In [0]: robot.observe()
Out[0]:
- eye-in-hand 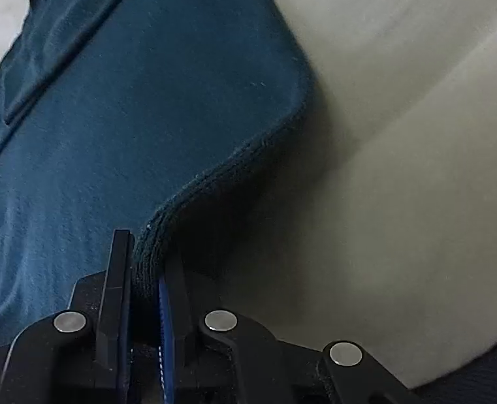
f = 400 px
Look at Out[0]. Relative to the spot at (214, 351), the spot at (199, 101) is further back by 15.4 centimetres.
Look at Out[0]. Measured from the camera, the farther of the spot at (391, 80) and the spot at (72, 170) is the spot at (72, 170).
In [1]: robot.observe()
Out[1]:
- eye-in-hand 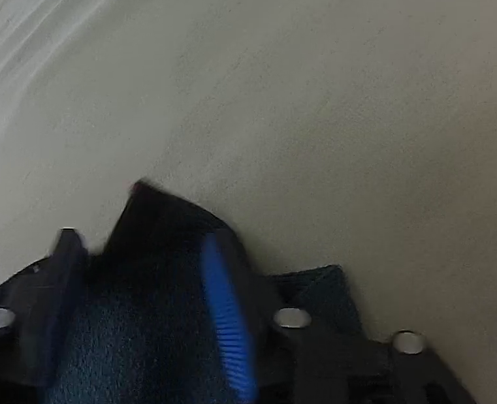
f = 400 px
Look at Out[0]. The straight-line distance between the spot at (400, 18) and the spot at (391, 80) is 3.0 centimetres.
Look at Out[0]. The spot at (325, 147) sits 18.0 centimetres from the camera.
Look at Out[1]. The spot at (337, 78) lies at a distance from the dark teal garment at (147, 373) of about 12.3 centimetres.
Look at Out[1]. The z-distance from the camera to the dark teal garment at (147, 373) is 13.3 centimetres.
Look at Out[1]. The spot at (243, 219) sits 14.1 centimetres from the camera.
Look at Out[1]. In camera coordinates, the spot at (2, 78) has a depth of 28.5 centimetres.
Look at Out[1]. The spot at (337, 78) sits 13.6 centimetres from the camera.
